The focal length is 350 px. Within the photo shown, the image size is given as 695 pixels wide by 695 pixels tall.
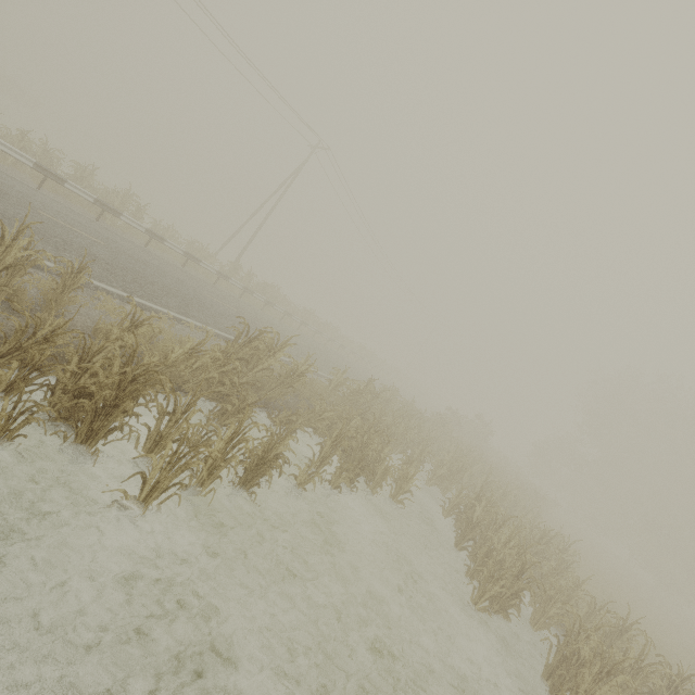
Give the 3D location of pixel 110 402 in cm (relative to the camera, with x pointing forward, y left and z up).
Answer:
(468, 320, -74)

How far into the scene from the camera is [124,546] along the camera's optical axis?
433 centimetres

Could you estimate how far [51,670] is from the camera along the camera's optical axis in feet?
9.81

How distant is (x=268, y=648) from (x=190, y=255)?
16.8 metres

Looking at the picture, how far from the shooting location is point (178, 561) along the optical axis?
463cm

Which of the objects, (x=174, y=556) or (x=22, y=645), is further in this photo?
(x=174, y=556)

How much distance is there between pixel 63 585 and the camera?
3.57 metres

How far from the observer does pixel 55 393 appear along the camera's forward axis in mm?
4605

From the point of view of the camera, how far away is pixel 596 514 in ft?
107

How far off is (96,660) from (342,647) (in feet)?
11.0

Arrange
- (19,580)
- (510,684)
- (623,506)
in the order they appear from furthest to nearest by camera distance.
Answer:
(623,506), (510,684), (19,580)

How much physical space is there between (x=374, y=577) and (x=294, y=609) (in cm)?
241

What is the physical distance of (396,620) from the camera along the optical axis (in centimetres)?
636

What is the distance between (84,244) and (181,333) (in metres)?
3.82

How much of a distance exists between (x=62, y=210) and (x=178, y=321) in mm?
6133

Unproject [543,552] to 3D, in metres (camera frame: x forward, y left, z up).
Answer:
(11.12, -6.27, -6.55)

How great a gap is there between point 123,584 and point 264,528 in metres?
2.64

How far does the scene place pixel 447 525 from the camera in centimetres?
1171

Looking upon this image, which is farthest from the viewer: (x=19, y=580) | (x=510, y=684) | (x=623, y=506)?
(x=623, y=506)

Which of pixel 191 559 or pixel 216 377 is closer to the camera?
pixel 191 559

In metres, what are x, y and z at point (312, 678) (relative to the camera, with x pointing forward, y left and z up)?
(4.46, 0.45, -4.24)

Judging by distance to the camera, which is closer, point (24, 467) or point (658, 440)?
point (24, 467)
